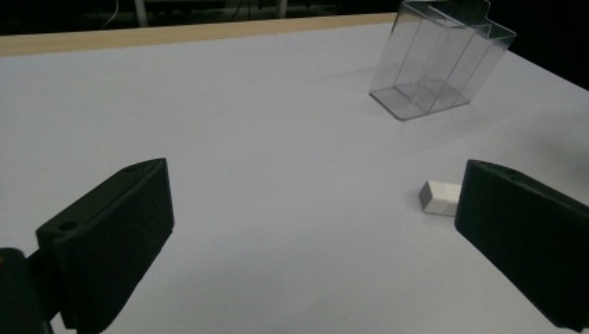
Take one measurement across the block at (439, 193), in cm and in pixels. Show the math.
Actual size ≈ 2.4 cm
Opposite edges: (437, 213), (441, 183)
Apparent size = √((441 − 437)² + (213 − 183)²) = 30 px
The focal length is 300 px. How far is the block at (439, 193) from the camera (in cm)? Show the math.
Depth = focal length × actual size / apparent size = 300 × 2.4 / 30 = 24.0 cm
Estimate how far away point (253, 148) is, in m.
0.265
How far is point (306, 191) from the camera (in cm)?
24.0
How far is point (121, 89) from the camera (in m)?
0.294
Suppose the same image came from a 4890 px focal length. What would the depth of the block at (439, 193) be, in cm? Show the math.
Depth = focal length × actual size / apparent size = 4890 × 2.4 / 30 = 391.2 cm
